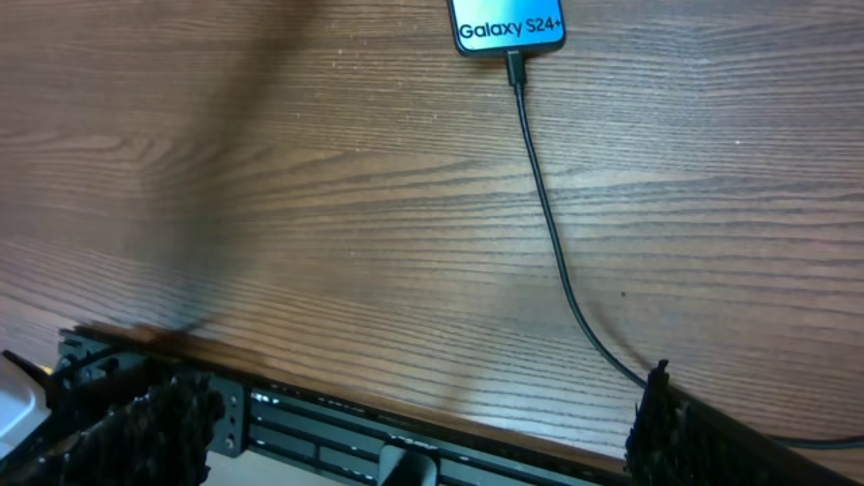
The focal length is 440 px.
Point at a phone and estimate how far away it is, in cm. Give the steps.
Location: (500, 26)
Opposite edges: (452, 28), (564, 28)
Apparent size = 564 - 452 = 112 px
Actual size ≈ 7.5 cm
Depth = focal length · actual size / apparent size = 440 · 7.5 / 112 = 29.5 cm
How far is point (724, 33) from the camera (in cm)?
26.5
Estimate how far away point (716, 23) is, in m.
0.266
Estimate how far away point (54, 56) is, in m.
0.461
